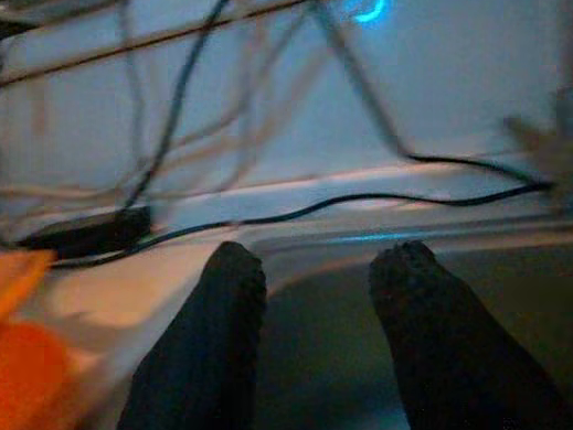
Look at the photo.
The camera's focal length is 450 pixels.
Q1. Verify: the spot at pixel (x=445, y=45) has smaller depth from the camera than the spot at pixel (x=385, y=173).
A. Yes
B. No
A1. A

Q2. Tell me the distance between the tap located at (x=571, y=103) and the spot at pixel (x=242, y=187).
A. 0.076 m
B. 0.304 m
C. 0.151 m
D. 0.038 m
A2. B

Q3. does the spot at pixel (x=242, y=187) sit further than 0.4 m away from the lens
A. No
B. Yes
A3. B

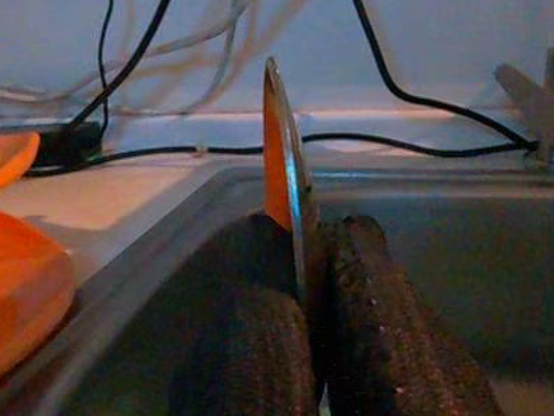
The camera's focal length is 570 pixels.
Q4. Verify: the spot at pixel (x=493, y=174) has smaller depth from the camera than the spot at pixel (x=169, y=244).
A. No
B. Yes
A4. A

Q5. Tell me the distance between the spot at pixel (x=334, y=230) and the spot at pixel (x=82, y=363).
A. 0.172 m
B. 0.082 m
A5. A

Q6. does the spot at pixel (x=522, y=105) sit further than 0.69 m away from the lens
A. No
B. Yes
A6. A

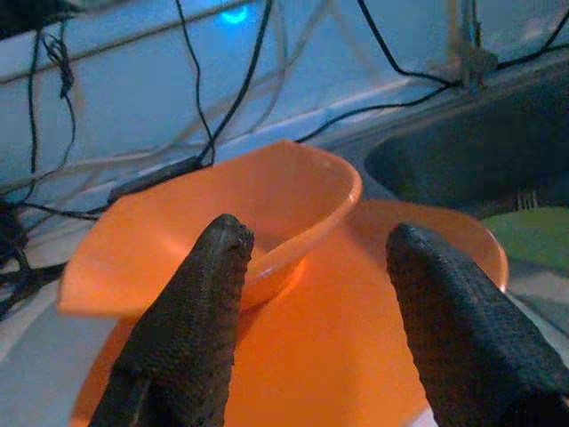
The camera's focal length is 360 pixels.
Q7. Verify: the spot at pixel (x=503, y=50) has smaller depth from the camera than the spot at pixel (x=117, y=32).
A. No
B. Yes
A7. A

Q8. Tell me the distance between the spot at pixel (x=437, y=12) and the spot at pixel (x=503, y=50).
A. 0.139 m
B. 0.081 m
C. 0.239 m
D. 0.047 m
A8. A

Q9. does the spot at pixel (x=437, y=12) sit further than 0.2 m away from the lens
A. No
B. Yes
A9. B

